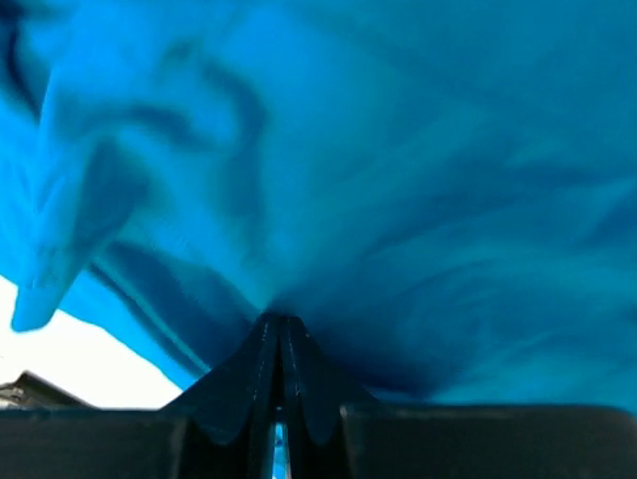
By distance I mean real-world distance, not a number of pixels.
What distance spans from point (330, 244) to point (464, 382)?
0.199 feet

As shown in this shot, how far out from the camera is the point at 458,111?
8.9 cm

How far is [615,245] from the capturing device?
99 mm

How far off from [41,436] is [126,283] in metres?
0.118

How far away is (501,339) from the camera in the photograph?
131 millimetres

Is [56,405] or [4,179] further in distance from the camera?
[56,405]

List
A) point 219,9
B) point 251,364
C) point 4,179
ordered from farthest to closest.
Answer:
point 4,179
point 251,364
point 219,9

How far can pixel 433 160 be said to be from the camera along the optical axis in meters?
0.096

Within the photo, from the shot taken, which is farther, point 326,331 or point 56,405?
point 56,405

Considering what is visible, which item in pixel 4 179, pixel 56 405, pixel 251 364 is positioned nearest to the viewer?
pixel 251 364

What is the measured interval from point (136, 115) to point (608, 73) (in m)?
0.081

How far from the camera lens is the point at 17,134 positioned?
0.104 meters

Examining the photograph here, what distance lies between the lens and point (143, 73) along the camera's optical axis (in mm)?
91

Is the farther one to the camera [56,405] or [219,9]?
[56,405]

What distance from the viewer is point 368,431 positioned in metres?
0.037

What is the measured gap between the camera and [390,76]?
3.39 inches

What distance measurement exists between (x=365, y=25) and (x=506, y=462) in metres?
0.067

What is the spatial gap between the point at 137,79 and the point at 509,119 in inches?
2.56

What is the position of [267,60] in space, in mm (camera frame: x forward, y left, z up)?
(87, 9, 30)

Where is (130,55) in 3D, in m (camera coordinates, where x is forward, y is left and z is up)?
(0.089, 0.033, 0.032)

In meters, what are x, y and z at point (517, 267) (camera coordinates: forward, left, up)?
(0.113, -0.042, -0.006)

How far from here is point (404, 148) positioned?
0.313 feet

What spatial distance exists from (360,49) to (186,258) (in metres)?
0.076
